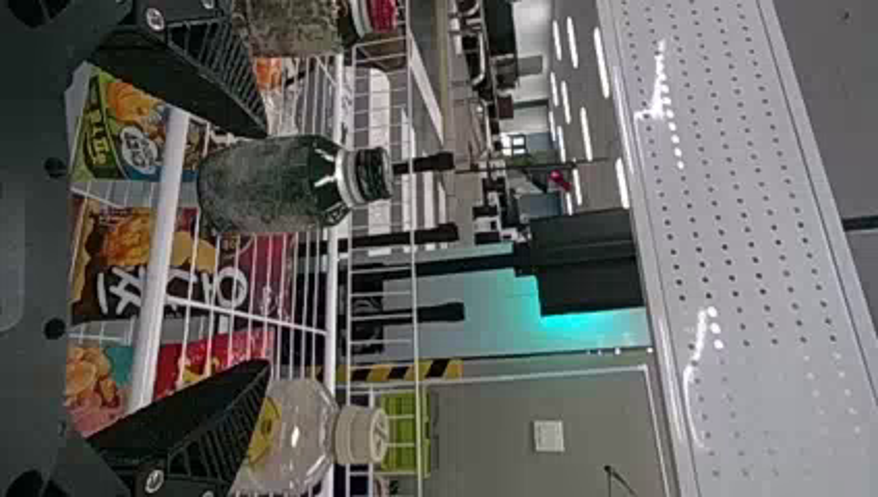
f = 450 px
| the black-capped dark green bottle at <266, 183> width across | 6.6 cm |
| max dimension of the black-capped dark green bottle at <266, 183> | 13.5 cm |
